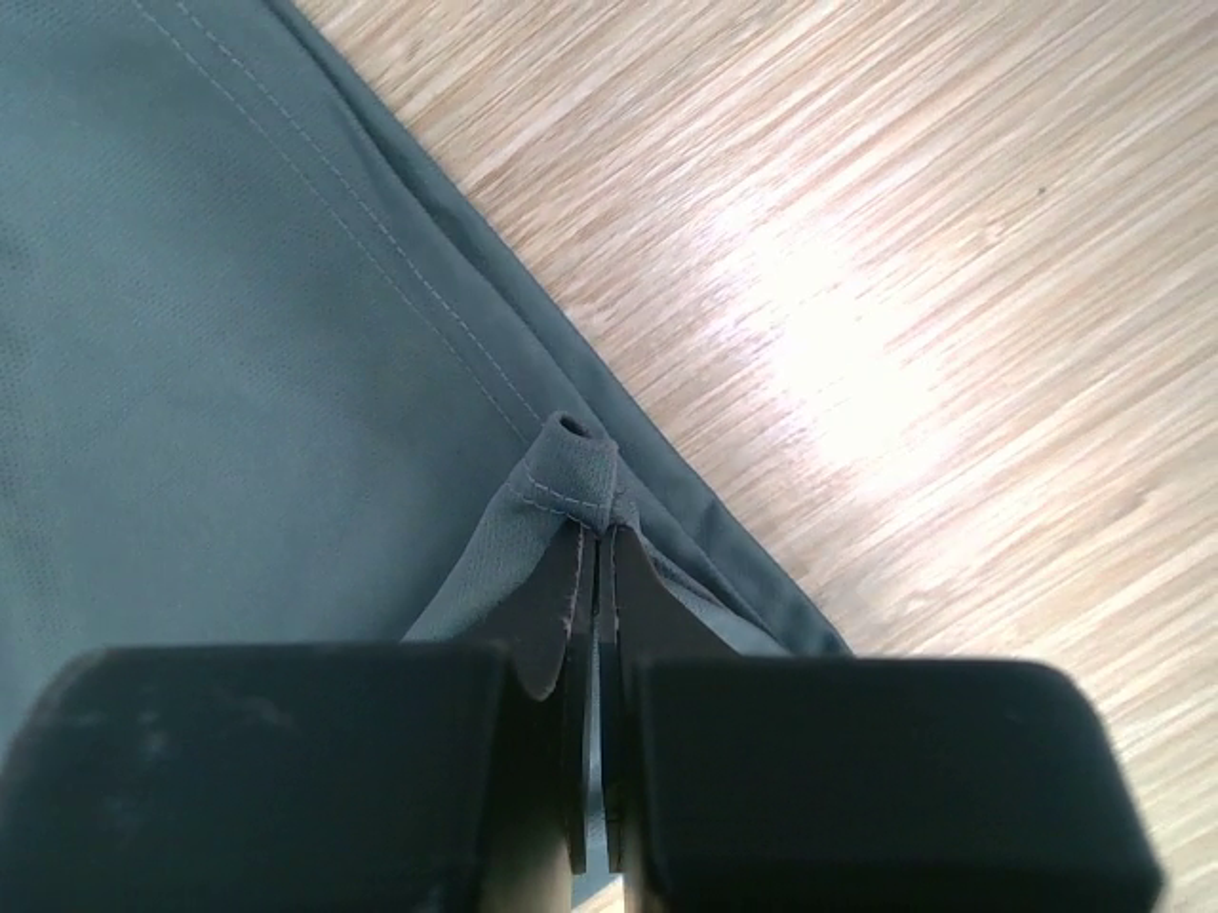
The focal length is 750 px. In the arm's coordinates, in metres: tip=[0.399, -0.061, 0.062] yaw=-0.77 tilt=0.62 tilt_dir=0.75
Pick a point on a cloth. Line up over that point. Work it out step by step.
Cloth: at (301, 413)
Going straight down, the gripper lands at: (594, 478)
Offset right in the image: about -0.072 m
Offset up in the image: about 0.018 m
Image right, in the arm's axes = (cos(yaw), sin(yaw)) = (cos(-0.77), sin(-0.77)) = (0.718, -0.696)
Image up, in the arm's axes = (-sin(yaw), cos(yaw)) = (0.696, 0.718)
Move = offset right * image right + offset up * image up = -0.072 * (0.718, -0.696) + 0.018 * (0.696, 0.718) = (-0.039, 0.063) m
Goal = tip + move = (0.399, -0.061) + (-0.039, 0.063) = (0.360, 0.002) m
Length of the move = sqrt((-0.039)^2 + 0.063^2) = 0.074 m
Lined up already (within 0.02 m)? 0.074 >= 0.02, so no
